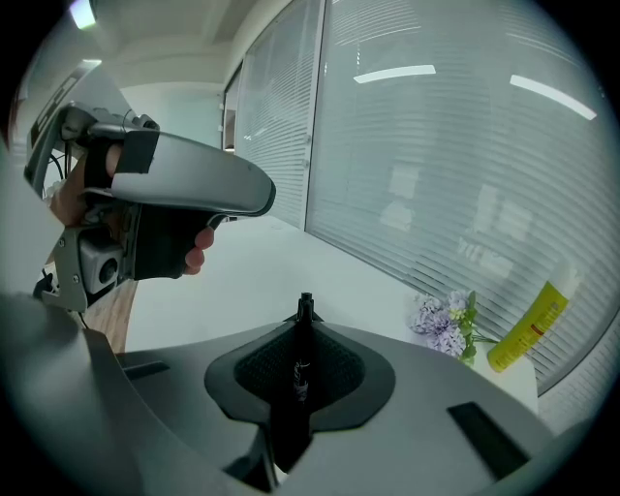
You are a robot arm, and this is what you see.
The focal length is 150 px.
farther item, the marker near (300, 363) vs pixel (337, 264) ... pixel (337, 264)
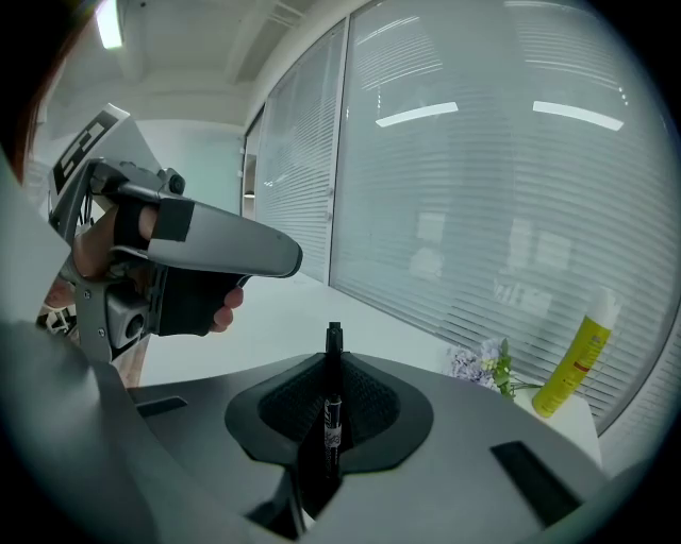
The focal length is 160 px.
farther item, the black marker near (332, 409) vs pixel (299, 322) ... pixel (299, 322)
